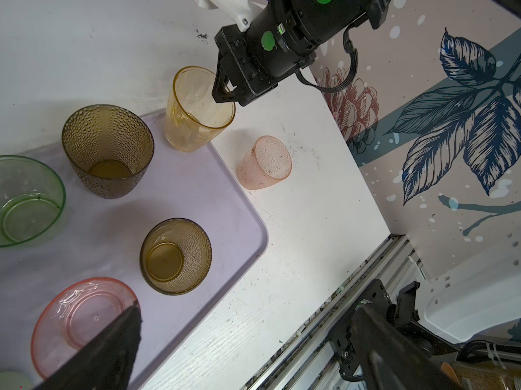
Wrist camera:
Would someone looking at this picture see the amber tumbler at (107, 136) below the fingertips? No.
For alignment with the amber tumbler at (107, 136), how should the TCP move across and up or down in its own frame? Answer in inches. Left by 6.3 in / up by 1.0 in.
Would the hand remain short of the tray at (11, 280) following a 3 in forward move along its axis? Yes.
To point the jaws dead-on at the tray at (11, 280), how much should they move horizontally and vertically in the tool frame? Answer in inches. Left by 9.2 in / down by 3.4 in.
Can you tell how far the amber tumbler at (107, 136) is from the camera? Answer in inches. About 10.2 in.
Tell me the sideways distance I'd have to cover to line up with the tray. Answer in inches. Left by 9.2 in.
